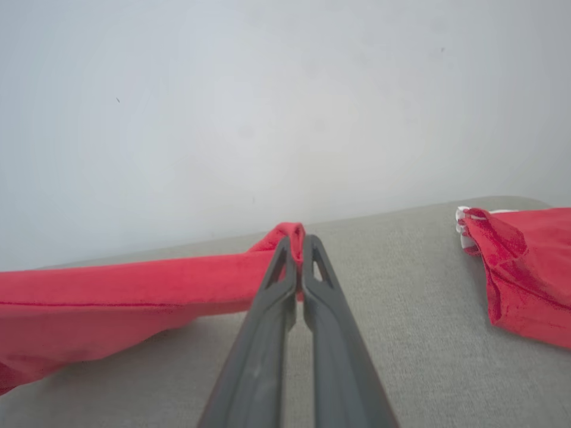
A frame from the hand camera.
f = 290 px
viewer distance to the point at 131,290 ... 141 mm
d(the point at 131,290, the point at 569,90) ... 660 mm
closer to viewer the point at 63,172 vs the point at 388,165 ... the point at 388,165
direct distance the point at 474,185–the point at 63,172 ... 842 mm
estimated depth of the point at 468,79 ... 465 mm
